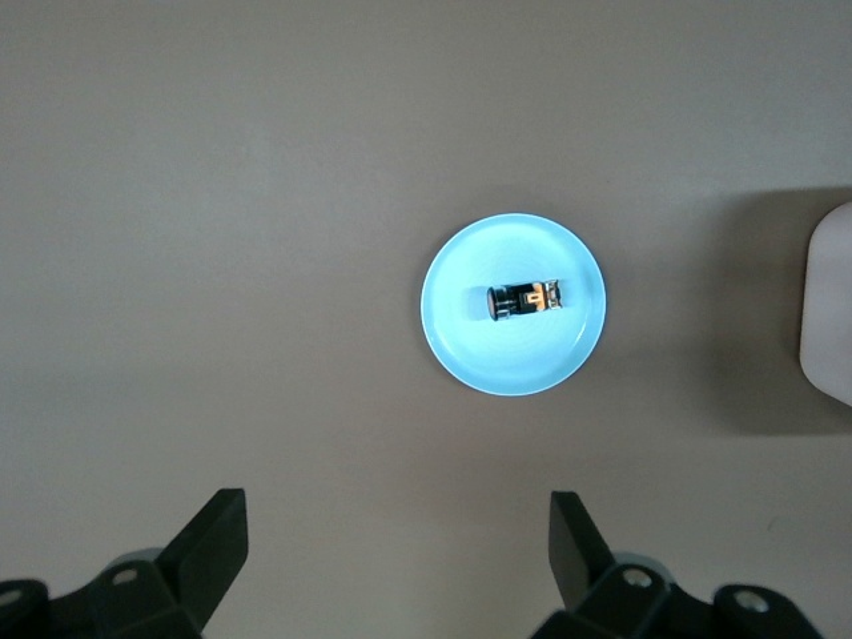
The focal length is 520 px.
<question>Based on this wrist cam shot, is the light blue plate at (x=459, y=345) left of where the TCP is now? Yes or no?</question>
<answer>no</answer>
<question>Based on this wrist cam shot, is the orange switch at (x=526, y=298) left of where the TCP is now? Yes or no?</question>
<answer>no</answer>
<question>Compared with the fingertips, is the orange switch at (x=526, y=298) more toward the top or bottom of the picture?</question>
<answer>Top.</answer>
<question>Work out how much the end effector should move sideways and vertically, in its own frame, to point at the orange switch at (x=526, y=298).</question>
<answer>Right by 10.3 cm; up by 5.8 cm.</answer>
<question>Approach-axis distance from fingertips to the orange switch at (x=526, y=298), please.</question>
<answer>Roughly 34.1 cm.</answer>
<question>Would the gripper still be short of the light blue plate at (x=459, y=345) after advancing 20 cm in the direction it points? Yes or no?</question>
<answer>yes</answer>
